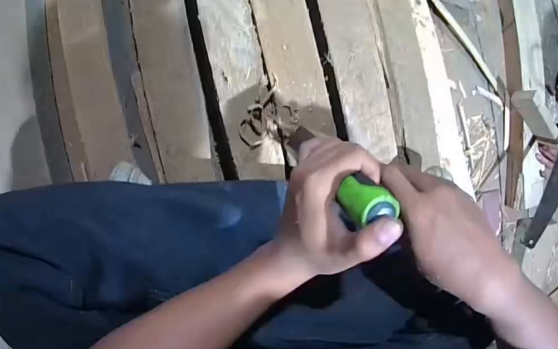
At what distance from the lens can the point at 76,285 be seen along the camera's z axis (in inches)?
8.60

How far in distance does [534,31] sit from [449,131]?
0.372 meters

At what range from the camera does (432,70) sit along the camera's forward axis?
0.572 m

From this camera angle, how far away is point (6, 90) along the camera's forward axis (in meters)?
0.388

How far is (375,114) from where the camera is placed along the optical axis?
47.4cm

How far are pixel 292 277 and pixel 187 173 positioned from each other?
0.238 metres

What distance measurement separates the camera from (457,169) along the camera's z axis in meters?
0.635

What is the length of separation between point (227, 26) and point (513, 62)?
2.079ft

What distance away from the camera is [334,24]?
0.439 metres

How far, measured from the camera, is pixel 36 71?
42.3cm

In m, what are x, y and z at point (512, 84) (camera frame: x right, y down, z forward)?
(0.529, -0.195, 0.623)

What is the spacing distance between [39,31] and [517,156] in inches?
38.97

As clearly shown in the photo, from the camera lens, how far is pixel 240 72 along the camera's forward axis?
438 millimetres

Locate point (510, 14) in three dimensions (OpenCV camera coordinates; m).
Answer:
(0.526, -0.353, 0.580)

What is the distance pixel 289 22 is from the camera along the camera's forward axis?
0.428 m

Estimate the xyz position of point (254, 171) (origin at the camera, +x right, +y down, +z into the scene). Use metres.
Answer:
(-0.034, -0.004, 0.466)
